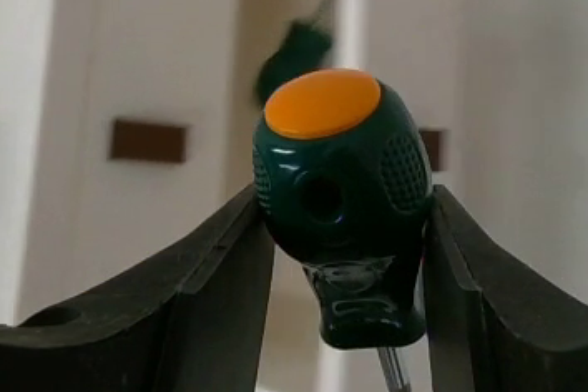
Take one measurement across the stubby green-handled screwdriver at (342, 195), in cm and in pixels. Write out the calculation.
Real span ≈ 6.0 cm
Edges: (342, 70), (342, 347)
Span in the image = 347 - 70 = 277 px
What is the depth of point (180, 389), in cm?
7.4
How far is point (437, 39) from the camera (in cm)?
34.4
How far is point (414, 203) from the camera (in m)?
0.127
